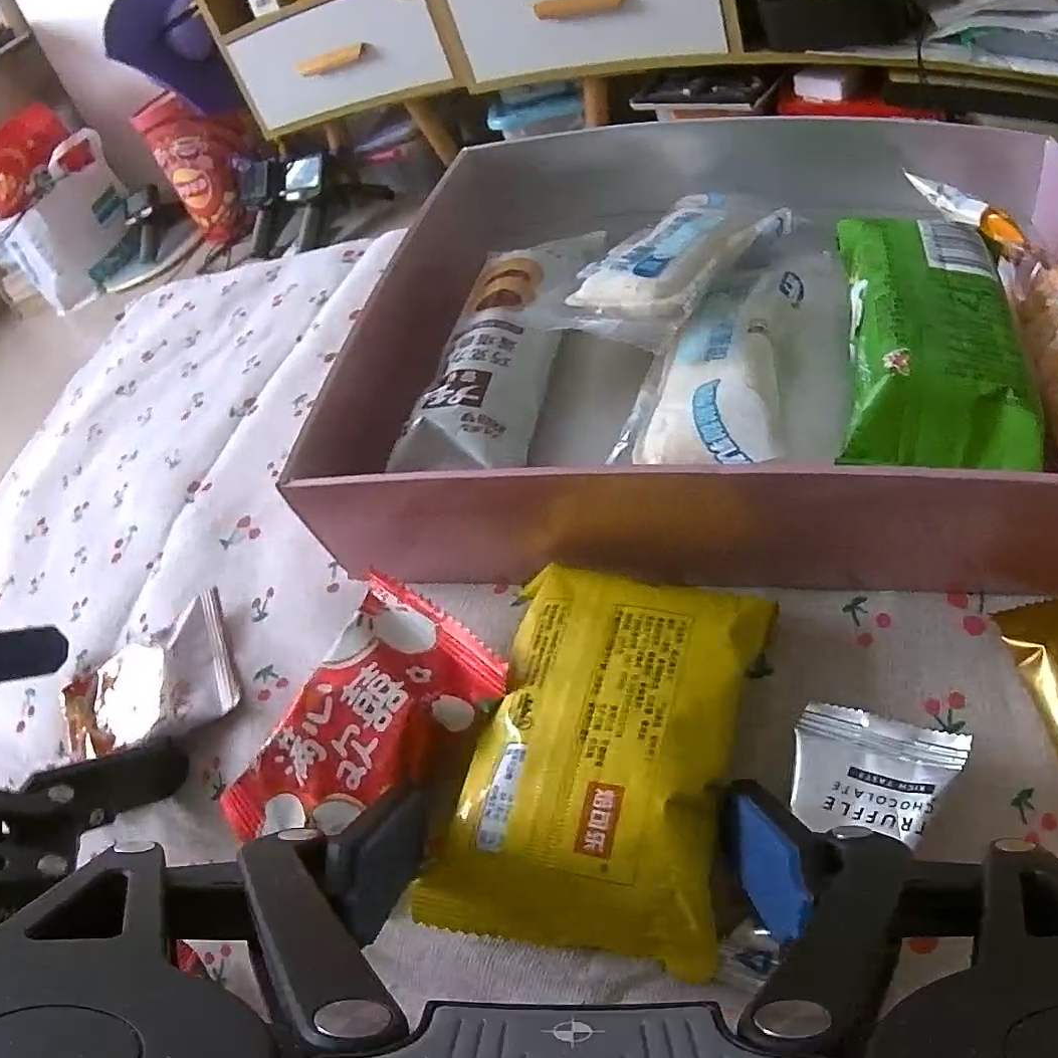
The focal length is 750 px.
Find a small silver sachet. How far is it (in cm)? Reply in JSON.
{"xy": [875, 776], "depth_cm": 14.2}
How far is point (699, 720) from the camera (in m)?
0.15
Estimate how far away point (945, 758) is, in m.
0.14
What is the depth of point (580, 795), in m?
0.14
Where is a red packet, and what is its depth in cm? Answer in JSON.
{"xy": [363, 720], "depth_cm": 16.2}
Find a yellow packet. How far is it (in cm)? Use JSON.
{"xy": [604, 771], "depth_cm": 14.5}
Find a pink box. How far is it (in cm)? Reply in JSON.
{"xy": [775, 530], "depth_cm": 16.4}
